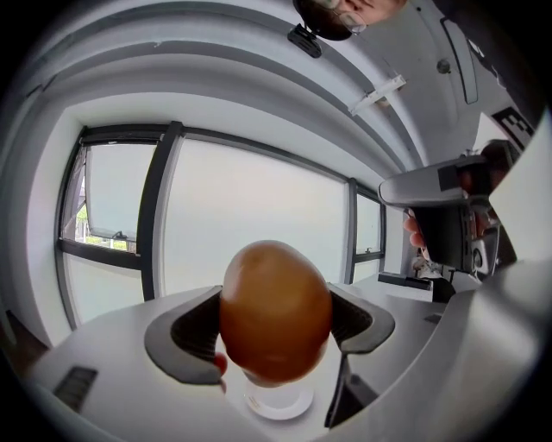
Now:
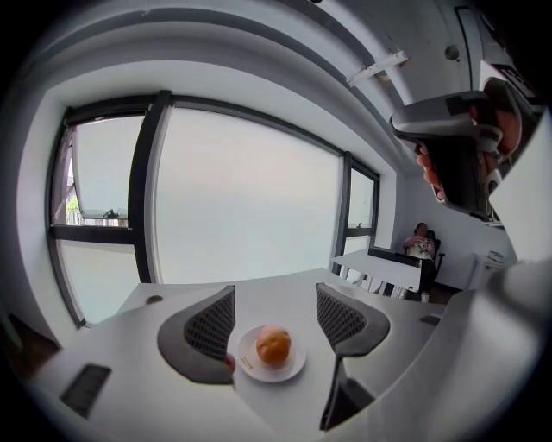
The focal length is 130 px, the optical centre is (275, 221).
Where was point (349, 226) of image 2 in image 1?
[358, 252]
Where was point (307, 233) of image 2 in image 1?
[314, 262]
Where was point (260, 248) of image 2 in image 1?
hidden
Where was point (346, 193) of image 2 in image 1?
[352, 219]
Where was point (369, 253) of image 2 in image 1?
[379, 279]
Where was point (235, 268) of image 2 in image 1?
hidden
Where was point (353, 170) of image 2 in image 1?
[358, 195]
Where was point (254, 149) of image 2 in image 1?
[261, 181]
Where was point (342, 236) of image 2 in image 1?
[351, 264]
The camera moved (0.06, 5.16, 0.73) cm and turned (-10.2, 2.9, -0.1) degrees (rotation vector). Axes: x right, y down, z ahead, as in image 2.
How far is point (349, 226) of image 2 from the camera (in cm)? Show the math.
Match in image 1: (358, 252)
Lens distortion: too large to triangulate
Depth by eye ≈ 140.7 cm
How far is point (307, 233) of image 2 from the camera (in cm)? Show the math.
Match in image 1: (314, 262)
Lens distortion: small
With the camera's turn undone = (314, 262) rotated by (10.2, -2.9, 0.1) degrees = (306, 237)
Shift in y = 237 − 233 = 4 px, too small to triangulate
Depth by eye ≈ 116.4 cm
